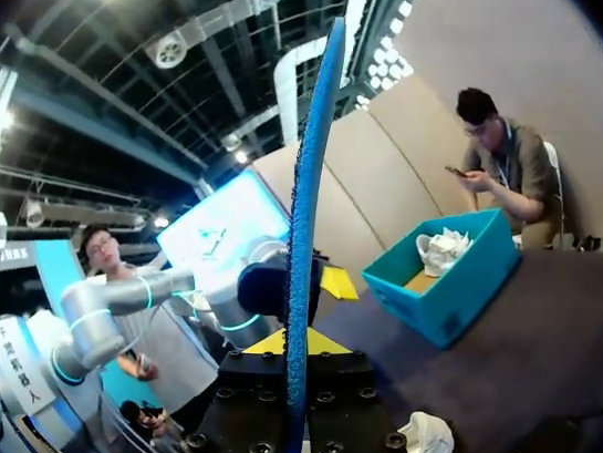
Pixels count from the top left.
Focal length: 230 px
> Find the distance between point 438,145 and the camera.
Approx. 2.14 m.
> How far is point 373,163 from me, looking through this camera?
Approx. 2.30 m.
> Find the distance between point 225,131 and the camera.
Approx. 5.70 m.
> What is the Euclidean distance between point 438,145 and point 341,264?
Approx. 1.70 m.
> Which one is more in the foreground, point 187,73 or point 377,240?
Point 377,240.
